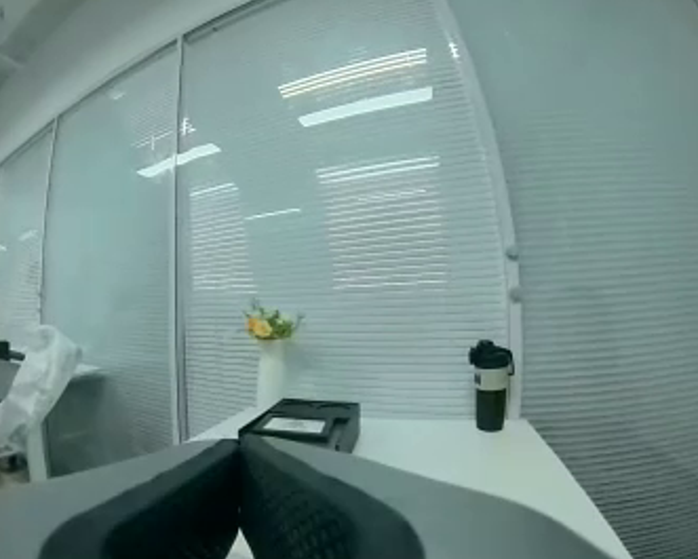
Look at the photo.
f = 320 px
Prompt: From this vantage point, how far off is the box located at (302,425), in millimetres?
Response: 614 millimetres.

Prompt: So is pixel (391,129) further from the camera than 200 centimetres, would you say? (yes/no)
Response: No.

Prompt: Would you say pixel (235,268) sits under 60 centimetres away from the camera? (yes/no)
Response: No.

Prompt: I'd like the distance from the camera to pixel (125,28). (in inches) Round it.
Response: 51 inches.

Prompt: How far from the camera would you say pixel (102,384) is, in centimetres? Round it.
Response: 111 centimetres.

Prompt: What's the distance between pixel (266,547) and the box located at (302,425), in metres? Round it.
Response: 0.58 metres.

